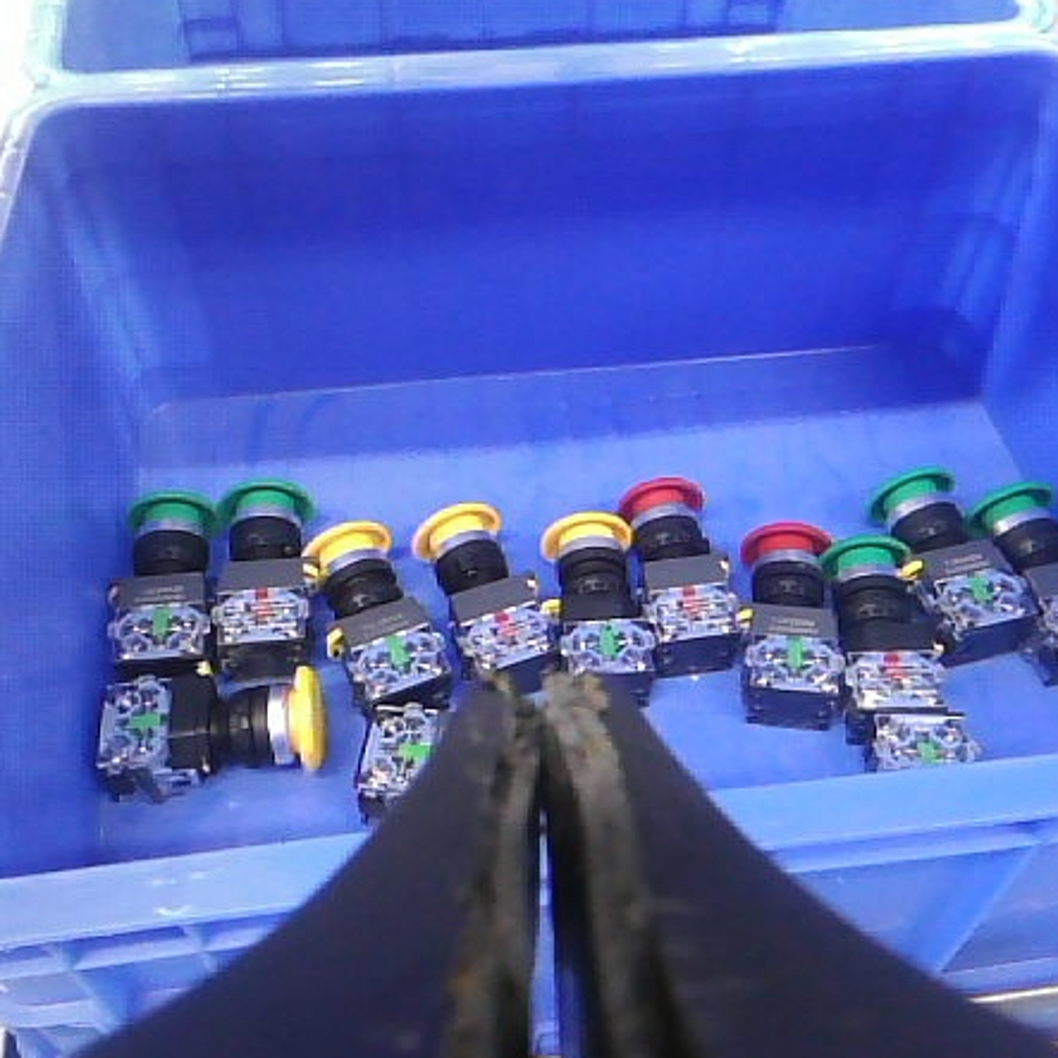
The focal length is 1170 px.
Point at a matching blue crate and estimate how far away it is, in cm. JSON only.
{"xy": [139, 15], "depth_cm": 60.7}
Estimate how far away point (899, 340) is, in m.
0.59
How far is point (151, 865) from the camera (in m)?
0.25
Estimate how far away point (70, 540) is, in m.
0.42
